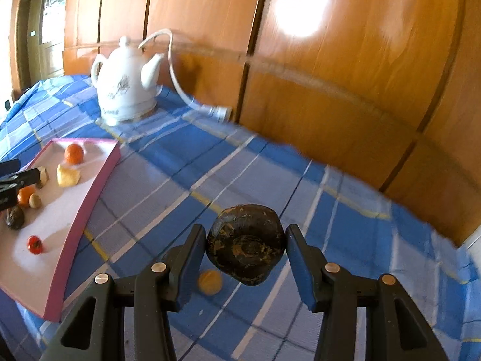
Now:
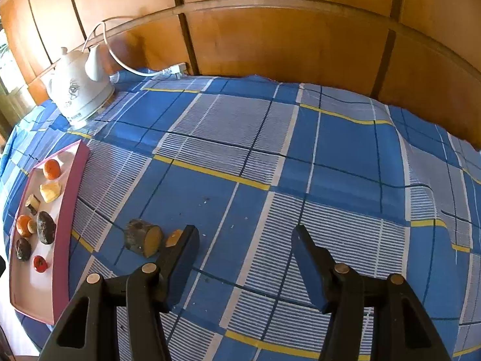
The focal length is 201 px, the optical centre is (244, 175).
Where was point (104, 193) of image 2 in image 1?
[131, 207]
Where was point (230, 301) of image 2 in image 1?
[244, 338]
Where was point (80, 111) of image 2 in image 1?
[119, 110]
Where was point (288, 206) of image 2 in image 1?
hidden
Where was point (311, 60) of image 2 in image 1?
[341, 148]
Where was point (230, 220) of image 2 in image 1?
hidden
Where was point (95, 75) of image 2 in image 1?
[147, 83]
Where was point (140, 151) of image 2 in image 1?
[177, 181]
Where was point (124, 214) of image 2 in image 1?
[152, 238]
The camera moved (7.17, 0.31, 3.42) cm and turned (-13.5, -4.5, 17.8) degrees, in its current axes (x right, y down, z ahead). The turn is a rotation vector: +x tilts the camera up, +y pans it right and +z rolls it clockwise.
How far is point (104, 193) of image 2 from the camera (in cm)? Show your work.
Same point in image 1: (131, 207)
Lens distortion: too large to triangulate
Estimated depth ~ 23.1 cm
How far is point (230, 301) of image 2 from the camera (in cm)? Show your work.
Same point in image 1: (244, 338)
Lens distortion: too large to triangulate
Estimated depth ~ 15.5 cm
